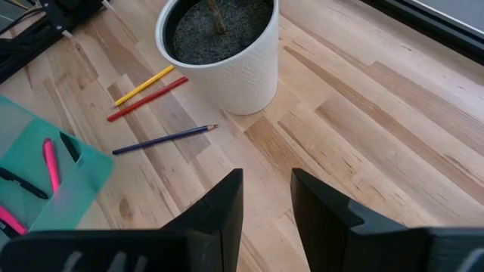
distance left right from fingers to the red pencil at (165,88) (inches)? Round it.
6 inches to the left.
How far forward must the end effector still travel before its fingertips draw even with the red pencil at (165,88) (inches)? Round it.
12 inches.
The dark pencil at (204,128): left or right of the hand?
Left.
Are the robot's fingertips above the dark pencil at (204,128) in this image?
No.
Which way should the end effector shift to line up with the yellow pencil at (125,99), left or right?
Left.
